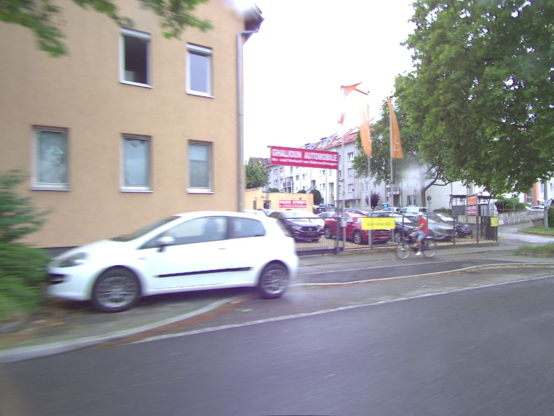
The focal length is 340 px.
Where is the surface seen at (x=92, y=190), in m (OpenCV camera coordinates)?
(-5.10, -0.46, 9.84)

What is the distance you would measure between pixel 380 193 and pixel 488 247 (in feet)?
128

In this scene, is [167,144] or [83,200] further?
[167,144]

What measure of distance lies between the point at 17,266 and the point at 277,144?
886 centimetres

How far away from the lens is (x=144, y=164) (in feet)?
35.4

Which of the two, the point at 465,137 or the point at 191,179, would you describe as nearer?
the point at 191,179

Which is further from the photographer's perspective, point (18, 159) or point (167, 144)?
point (167, 144)

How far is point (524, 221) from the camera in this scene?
34.2 meters

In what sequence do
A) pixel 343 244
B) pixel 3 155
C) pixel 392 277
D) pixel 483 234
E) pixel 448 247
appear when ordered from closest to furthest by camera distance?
pixel 392 277
pixel 3 155
pixel 343 244
pixel 448 247
pixel 483 234

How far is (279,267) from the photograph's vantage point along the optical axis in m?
6.26

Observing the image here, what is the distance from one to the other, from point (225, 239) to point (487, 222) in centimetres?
1999

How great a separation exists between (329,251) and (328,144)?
53.3 m

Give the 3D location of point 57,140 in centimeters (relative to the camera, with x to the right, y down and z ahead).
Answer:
(-602, -178, 984)

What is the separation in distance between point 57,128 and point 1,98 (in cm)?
125

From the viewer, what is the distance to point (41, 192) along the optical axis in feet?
30.7

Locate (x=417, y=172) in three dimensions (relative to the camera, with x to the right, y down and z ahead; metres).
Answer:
(16.47, -4.00, 38.89)

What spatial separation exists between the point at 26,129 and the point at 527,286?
1229cm

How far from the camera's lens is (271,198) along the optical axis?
3236 centimetres

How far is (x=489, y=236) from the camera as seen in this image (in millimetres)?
20593

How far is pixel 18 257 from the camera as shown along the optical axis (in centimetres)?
507

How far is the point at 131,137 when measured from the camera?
10.6 meters

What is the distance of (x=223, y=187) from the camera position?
11.5 m

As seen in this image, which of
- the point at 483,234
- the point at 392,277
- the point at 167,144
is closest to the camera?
the point at 392,277
